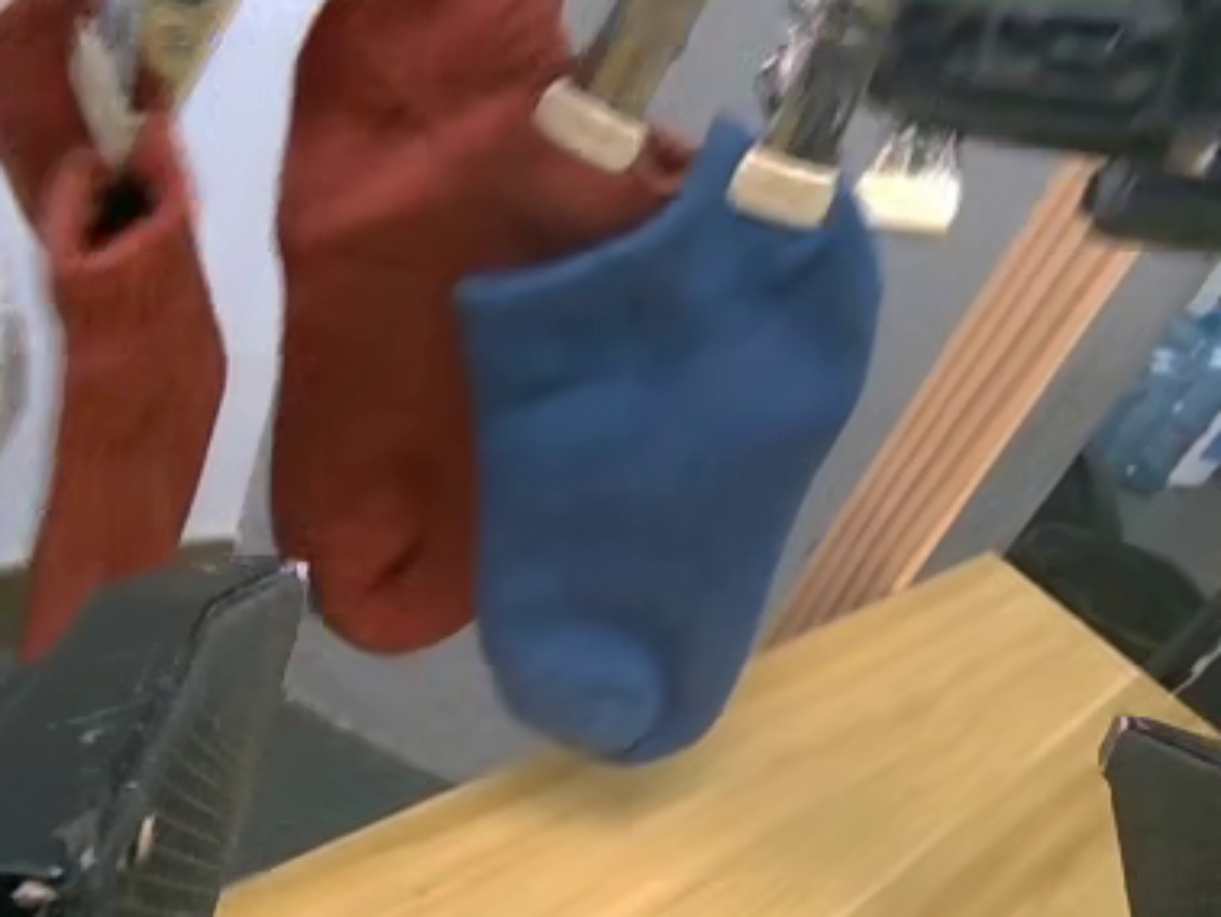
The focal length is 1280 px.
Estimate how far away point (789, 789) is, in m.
0.452
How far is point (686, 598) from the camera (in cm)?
33.4
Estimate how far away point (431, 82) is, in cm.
25.8
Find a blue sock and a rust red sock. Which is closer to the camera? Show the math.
Blue sock: pixel (667, 379), depth ≈ 29.4 cm
Rust red sock: pixel (421, 179), depth ≈ 26.6 cm
Comparison: 26.6 < 29.4
Answer: rust red sock
